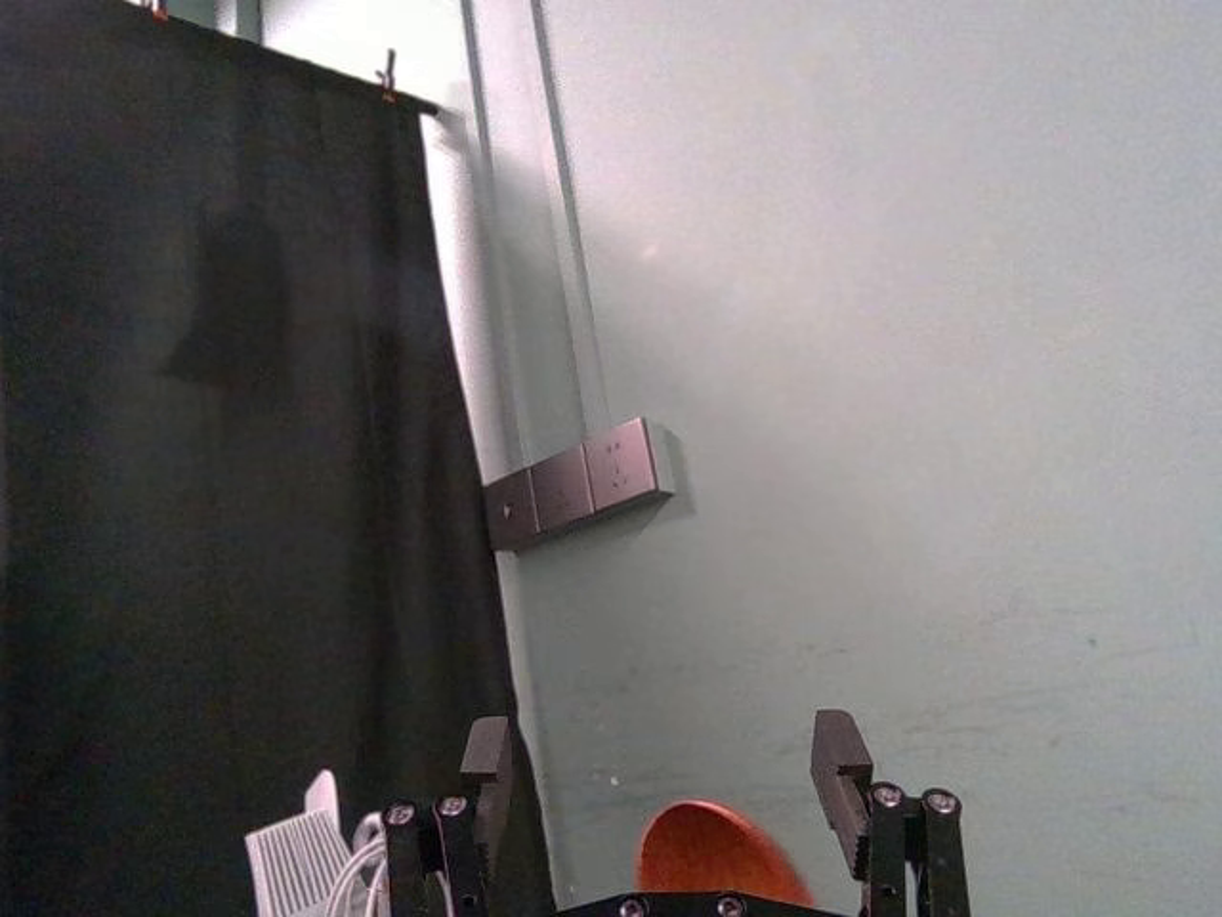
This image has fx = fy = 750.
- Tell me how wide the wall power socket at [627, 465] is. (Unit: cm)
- The real-world width of the wall power socket at [627, 465] is close to 8.6 centimeters.
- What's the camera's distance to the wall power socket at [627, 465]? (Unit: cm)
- The picture puts the wall power socket at [627, 465] at a depth of 82.3 centimeters.
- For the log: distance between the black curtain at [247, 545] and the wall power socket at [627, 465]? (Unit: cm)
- In the real scene, the black curtain at [247, 545] and the wall power socket at [627, 465] are separated by 42.5 centimeters, point to point.
